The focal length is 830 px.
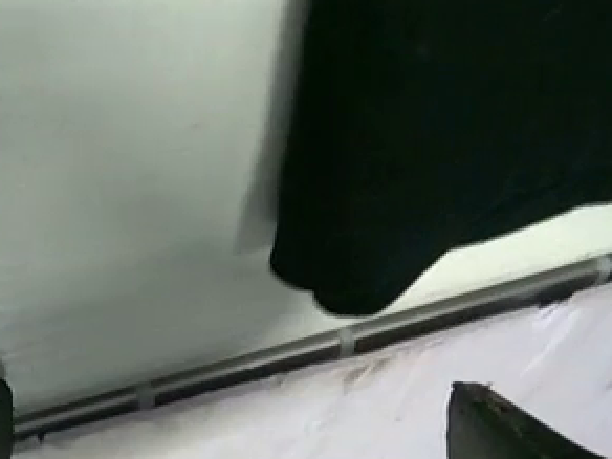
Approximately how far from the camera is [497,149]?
0.508 ft

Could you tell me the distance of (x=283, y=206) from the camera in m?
0.143

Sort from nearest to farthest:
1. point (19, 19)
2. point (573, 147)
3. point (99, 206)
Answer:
point (19, 19), point (99, 206), point (573, 147)

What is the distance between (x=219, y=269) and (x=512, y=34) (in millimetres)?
63

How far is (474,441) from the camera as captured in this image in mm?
130

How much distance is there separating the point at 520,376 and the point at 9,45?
8.45 inches

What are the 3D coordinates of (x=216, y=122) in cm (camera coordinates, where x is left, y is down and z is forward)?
(1.3, -1.6, 12.3)

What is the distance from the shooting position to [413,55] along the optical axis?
127mm

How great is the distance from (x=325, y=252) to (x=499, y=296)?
86mm

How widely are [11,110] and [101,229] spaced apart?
1.13 inches

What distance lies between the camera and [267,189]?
141 mm

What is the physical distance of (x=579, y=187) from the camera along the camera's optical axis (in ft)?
0.611

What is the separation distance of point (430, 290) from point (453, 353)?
3.6 centimetres

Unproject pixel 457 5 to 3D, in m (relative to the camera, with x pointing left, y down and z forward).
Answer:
(-0.022, -0.033, 0.127)

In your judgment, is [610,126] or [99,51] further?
[610,126]

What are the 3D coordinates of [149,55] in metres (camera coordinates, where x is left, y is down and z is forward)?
(0.020, -0.022, 0.108)

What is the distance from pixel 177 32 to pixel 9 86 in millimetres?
22

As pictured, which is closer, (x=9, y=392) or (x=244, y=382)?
(x=9, y=392)

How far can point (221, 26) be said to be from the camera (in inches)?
4.39

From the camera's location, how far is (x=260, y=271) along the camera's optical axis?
0.157 m

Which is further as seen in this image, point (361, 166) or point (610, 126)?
point (610, 126)

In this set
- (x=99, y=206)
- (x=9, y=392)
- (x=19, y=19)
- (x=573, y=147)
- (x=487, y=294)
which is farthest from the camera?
(x=487, y=294)

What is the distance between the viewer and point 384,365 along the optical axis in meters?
0.208
